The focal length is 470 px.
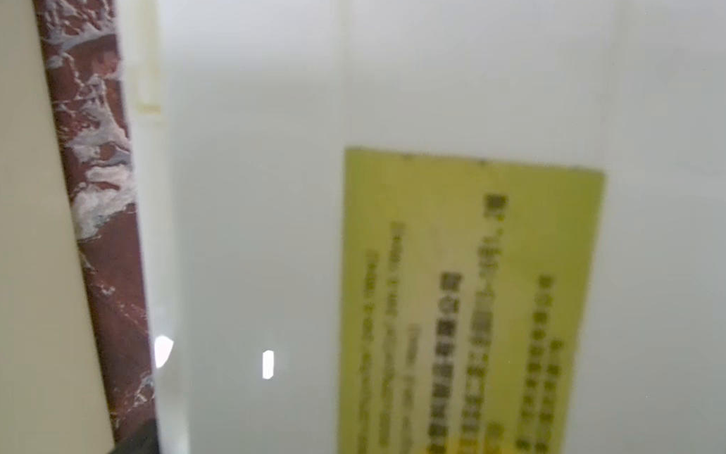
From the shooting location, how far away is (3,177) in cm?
14.7

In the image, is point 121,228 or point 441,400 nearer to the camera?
point 441,400

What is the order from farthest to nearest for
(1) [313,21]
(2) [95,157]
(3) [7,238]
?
(2) [95,157], (3) [7,238], (1) [313,21]

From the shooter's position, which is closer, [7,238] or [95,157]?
[7,238]

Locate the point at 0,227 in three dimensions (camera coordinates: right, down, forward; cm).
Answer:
(-10.2, -0.1, 14.6)

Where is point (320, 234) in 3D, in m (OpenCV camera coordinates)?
(-0.005, 0.001, 0.062)

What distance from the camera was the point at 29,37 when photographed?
15.4cm

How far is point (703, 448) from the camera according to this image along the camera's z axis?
63 mm

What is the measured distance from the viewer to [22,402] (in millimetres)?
155

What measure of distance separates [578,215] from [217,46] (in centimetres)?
4.7

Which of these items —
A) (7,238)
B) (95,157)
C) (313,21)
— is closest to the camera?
(313,21)

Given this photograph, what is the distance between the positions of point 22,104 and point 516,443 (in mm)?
163

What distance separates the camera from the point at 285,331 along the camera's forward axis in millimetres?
68

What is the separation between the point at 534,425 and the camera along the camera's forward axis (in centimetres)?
6.5

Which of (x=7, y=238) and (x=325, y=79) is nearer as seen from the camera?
(x=325, y=79)

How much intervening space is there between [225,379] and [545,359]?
0.044 meters

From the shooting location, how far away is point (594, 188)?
0.054 meters

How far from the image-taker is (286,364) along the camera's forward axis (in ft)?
0.228

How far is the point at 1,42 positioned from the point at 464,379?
0.516 feet

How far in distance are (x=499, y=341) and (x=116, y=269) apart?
16.1 cm

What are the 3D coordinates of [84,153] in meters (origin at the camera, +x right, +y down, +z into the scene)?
(-0.094, -0.024, 0.171)

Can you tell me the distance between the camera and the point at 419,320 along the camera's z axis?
0.063m
